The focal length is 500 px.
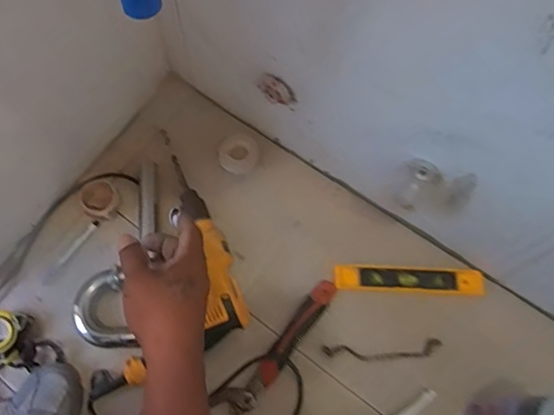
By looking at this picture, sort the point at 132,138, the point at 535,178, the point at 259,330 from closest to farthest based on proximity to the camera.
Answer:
the point at 535,178, the point at 259,330, the point at 132,138

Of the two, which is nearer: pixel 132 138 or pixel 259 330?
pixel 259 330

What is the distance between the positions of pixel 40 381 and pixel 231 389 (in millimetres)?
269

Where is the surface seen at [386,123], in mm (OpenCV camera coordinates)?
(137, -105, 638)

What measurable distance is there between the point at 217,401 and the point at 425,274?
1.201 feet

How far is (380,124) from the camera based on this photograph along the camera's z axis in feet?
2.127

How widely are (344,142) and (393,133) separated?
0.337ft

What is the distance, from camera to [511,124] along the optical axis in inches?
20.58

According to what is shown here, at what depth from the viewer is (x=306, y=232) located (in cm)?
82.5

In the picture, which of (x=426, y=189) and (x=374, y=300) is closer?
(x=426, y=189)

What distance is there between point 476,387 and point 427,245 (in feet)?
0.710

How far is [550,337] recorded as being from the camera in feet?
2.333

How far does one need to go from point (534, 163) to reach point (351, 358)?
0.399 meters

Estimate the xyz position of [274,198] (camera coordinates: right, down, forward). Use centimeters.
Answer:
(-0.5, -1.6, 85.9)

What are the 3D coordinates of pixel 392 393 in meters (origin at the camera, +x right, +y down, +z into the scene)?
(0.162, 0.262, 0.720)

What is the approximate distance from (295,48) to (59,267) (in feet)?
1.629

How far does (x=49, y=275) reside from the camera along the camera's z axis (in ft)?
2.562

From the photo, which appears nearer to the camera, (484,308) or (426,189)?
(426,189)

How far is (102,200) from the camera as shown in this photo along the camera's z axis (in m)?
0.794

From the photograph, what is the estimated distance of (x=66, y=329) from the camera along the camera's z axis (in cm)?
75.1

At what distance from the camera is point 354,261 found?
0.786 metres

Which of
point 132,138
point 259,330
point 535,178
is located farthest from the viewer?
point 132,138

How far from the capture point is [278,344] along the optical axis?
74.0 cm
